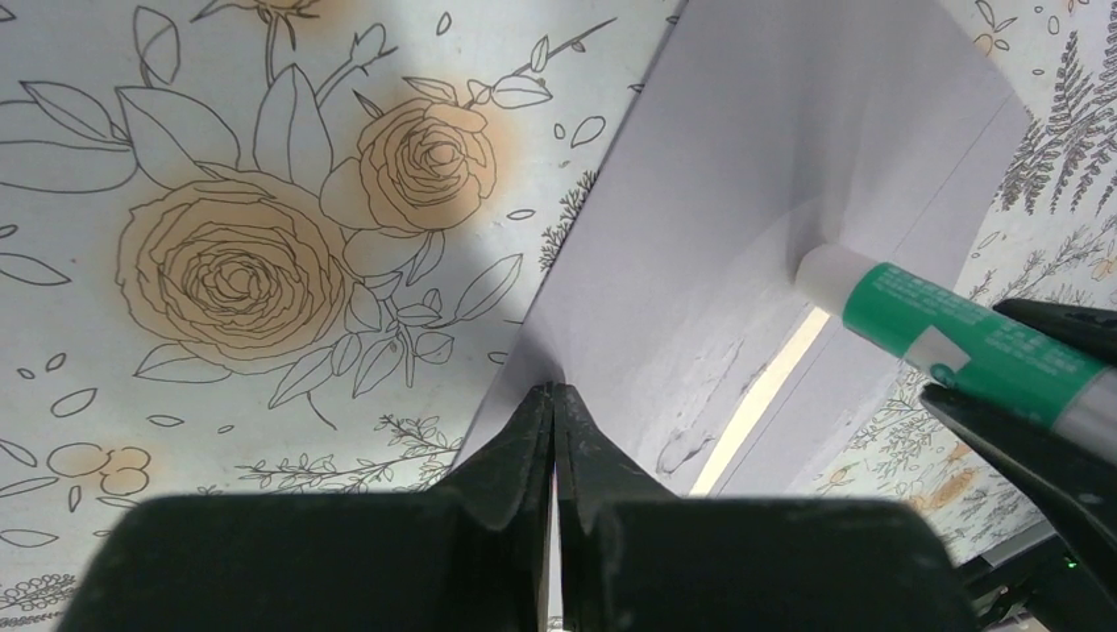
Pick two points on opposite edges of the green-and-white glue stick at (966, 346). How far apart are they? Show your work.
True span ≈ 1.9 cm
Endpoints: (947, 387), (984, 308)
Span in pixels = sqrt((984 - 947)^2 + (387 - 308)^2) = 87 px
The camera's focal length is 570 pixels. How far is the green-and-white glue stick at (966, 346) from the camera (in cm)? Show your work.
Distance from the camera = focal length * true span / span in pixels = 570 * 1.9 / 87 = 12.4 cm
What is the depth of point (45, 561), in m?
0.121
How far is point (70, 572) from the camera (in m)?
0.125
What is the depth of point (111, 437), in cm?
11.2
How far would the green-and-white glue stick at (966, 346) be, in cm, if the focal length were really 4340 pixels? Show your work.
Distance from the camera = focal length * true span / span in pixels = 4340 * 1.9 / 87 = 94.8 cm
